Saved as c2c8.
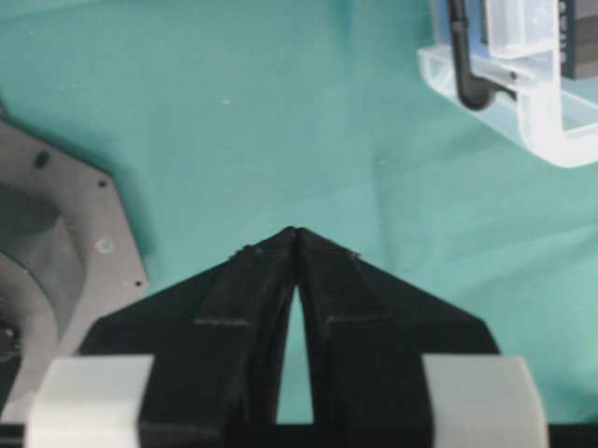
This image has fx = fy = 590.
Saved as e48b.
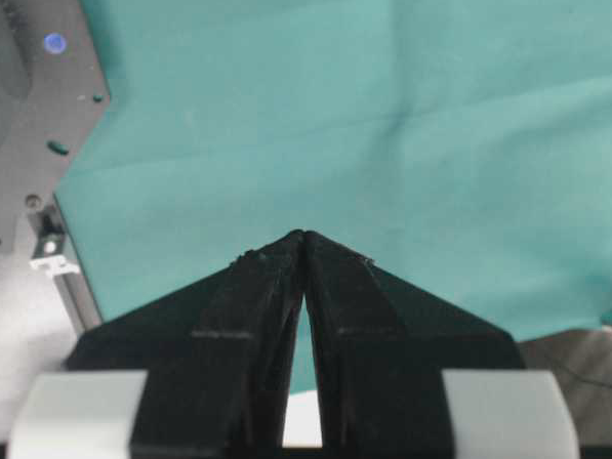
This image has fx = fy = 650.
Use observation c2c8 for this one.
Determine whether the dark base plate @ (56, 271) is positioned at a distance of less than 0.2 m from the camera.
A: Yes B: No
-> B: No
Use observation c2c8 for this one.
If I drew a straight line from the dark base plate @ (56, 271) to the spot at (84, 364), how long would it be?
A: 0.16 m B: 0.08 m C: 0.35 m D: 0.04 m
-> C: 0.35 m
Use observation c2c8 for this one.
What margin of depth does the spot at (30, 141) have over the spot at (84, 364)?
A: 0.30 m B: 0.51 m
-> A: 0.30 m
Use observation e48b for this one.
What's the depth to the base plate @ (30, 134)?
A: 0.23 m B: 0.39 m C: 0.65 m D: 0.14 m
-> B: 0.39 m
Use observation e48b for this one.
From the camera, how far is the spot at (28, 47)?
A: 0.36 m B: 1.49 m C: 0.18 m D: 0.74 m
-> A: 0.36 m
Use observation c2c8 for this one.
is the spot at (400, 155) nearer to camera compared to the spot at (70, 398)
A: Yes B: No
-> B: No
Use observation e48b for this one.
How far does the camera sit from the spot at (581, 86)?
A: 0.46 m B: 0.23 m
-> A: 0.46 m
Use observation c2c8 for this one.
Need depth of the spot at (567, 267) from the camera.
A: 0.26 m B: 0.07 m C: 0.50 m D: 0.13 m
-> C: 0.50 m
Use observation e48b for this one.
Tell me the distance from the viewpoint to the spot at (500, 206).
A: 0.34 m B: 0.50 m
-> B: 0.50 m
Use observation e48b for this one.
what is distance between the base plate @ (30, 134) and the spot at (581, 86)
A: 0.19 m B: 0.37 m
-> B: 0.37 m
